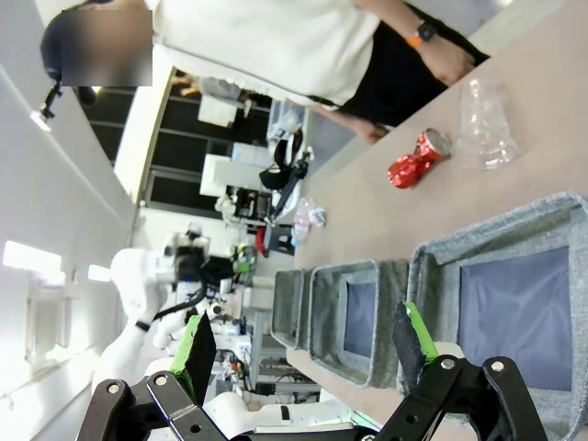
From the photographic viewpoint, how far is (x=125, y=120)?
4.98 meters

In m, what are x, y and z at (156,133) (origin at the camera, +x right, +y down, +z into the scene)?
(-2.337, -1.629, 5.339)

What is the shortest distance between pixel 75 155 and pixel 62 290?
1.32m

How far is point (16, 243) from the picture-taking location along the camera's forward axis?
1870mm

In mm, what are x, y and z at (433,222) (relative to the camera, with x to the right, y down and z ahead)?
(232, -8, 519)

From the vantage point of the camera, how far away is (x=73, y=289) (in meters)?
2.95

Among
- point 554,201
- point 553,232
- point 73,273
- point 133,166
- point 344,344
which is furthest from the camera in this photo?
point 133,166

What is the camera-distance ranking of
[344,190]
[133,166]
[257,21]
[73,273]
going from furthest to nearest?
1. [133,166]
2. [73,273]
3. [344,190]
4. [257,21]

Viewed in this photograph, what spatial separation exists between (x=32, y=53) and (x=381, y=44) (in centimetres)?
244.8

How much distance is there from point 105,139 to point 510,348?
5.87m

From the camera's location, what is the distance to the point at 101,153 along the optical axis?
3399 millimetres

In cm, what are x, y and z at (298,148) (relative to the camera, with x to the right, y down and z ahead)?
(3.4, -42.6, 176.6)

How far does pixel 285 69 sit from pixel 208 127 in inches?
209.27

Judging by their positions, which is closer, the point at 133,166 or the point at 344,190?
the point at 344,190

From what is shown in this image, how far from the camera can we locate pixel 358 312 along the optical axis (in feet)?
2.31

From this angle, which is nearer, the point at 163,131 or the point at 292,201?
the point at 292,201

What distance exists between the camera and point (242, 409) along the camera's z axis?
0.90m

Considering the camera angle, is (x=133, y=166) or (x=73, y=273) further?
(x=133, y=166)

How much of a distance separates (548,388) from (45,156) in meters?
3.09

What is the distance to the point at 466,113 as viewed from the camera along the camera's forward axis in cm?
40.9

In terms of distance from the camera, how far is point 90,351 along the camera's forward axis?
340.7cm

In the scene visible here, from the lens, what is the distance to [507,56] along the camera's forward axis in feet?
1.20

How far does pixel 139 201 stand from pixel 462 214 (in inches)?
216.94
